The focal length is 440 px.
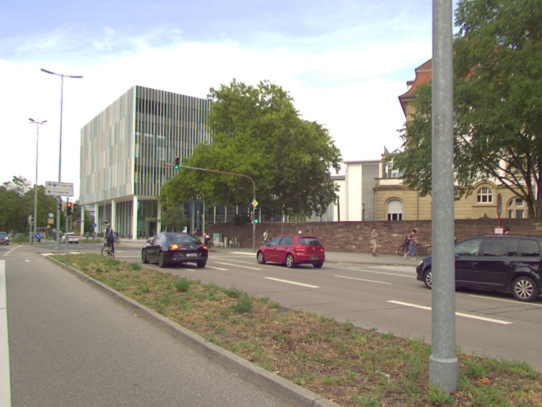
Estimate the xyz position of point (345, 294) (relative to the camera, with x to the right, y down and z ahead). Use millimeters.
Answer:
(1889, 2223, 11016)

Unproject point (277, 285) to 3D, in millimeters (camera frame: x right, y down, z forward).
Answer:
(211, 2314, 12810)

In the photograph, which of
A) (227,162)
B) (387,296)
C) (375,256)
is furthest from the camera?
(227,162)

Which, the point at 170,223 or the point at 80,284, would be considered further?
the point at 170,223

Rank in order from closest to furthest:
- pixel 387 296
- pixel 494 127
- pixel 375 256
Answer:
1. pixel 387 296
2. pixel 494 127
3. pixel 375 256

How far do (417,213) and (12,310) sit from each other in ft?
134

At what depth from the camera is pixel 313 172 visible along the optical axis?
4044cm

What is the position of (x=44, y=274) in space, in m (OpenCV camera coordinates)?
(-7.47, 2.30, 15.21)

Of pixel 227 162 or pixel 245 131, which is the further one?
pixel 245 131

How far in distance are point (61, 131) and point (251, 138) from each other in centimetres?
1631

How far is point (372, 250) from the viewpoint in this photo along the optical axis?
27652mm

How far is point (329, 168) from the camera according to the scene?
40.8 metres

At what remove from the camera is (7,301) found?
379 inches

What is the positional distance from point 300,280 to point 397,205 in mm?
33225

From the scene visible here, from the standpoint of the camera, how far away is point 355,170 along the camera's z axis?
72.3 metres

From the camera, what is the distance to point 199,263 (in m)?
18.1

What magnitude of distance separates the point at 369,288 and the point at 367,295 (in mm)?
1608

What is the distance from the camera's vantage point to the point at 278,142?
132 feet

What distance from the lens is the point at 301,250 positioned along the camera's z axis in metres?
19.1

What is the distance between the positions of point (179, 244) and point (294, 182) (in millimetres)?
23263

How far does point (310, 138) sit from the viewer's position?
38814mm

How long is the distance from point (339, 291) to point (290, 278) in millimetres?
3745

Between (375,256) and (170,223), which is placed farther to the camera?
(170,223)
